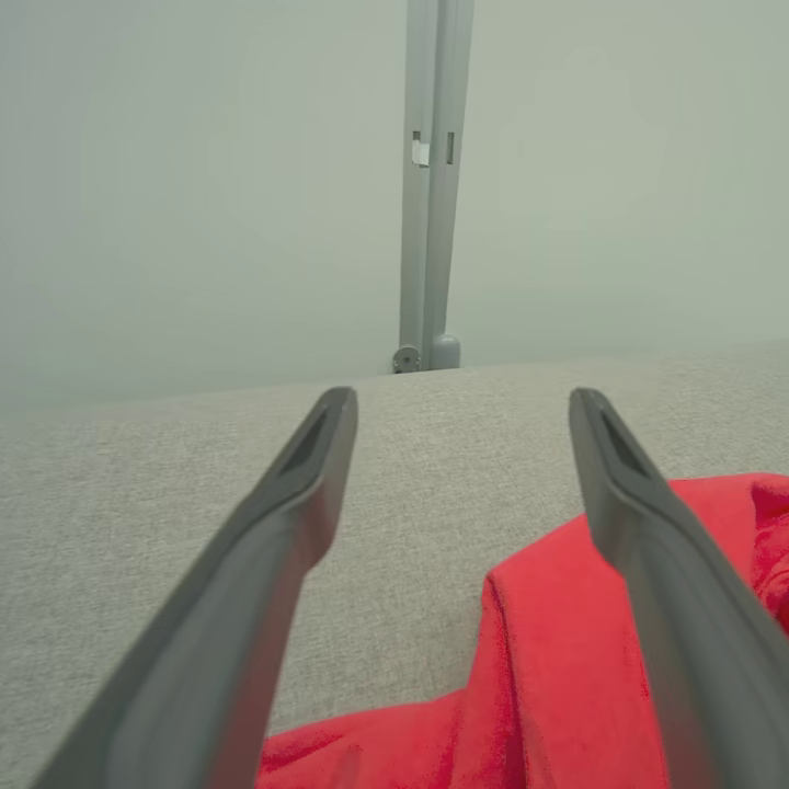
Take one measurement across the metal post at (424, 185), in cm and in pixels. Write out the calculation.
Physical size ≈ 6.6 cm
Edges: (403, 185), (457, 187)
Size in pixels = √((457 − 403)² + (187 − 185)²) = 54 px
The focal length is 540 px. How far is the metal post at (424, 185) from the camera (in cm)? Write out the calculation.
Distance = focal length × physical size / size in pixels = 540 × 6.6 / 54 = 66.0 cm
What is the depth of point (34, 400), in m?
0.59
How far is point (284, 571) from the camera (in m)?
0.07
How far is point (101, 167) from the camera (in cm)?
50.2
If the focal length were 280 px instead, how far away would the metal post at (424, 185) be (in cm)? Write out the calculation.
Distance = focal length × physical size / size in pixels = 280 × 6.6 / 54 = 34.2 cm
